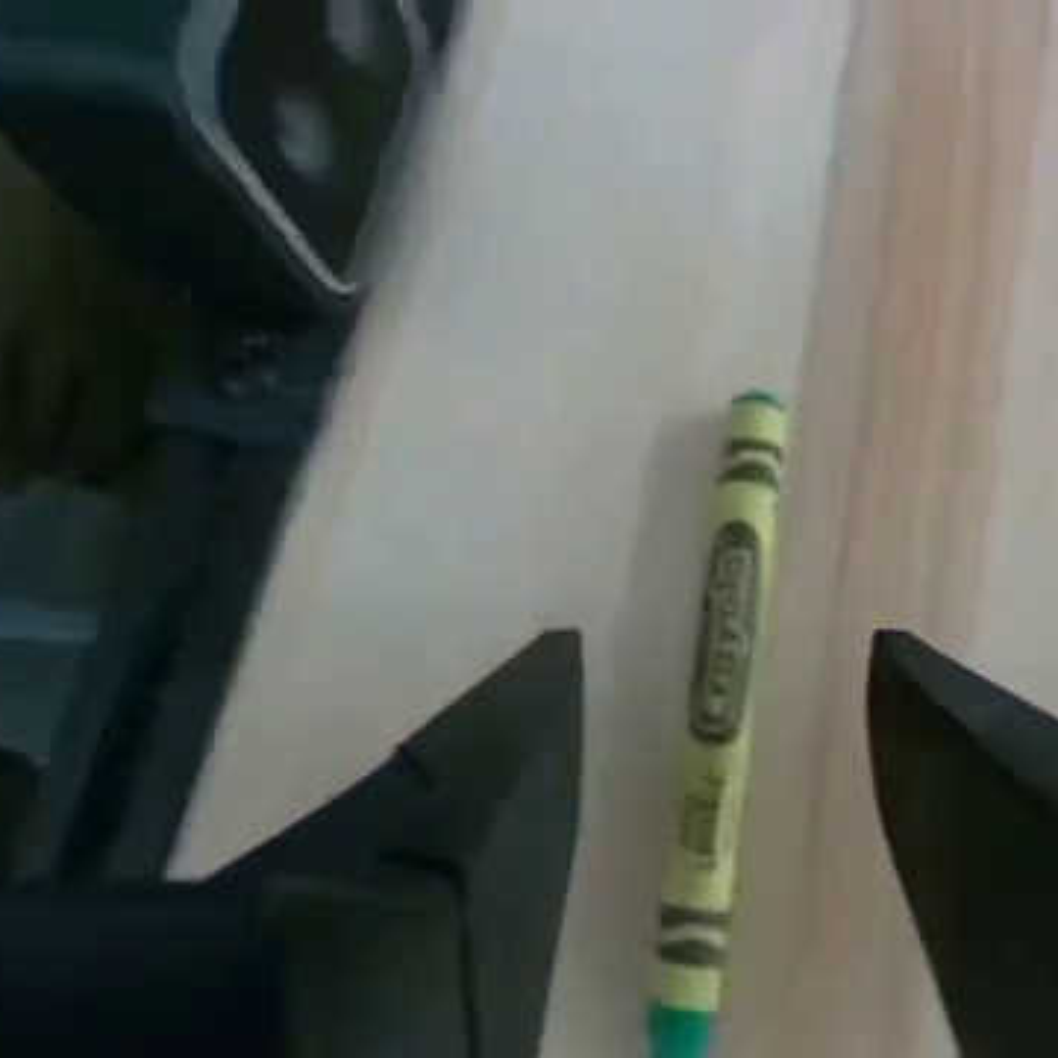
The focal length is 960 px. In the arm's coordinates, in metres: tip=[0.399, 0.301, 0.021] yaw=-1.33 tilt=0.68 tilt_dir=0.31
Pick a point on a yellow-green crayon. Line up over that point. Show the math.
Yellow-green crayon: at (742, 533)
Spot straight below the gripper: (745, 703)
Gap right in the image: about -0.001 m
Gap up in the image: about 0.022 m
Image right, in the arm's axes = (cos(yaw), sin(yaw)) = (cos(-1.33), sin(-1.33)) = (0.238, -0.971)
Image up, in the arm's axes = (-sin(yaw), cos(yaw)) = (0.971, 0.238)
Move = gap right * image right + gap up * image up = -0.001 * (0.238, -0.971) + 0.022 * (0.971, 0.238) = (0.021, 0.006) m
New position = tip + move = (0.399, 0.301) + (0.021, 0.006) = (0.420, 0.307) m
Distance to move = sqrt(0.021^2 + 0.006^2) = 0.022 m
Lined up already (within 0.02 m)? 0.022 >= 0.02, so no
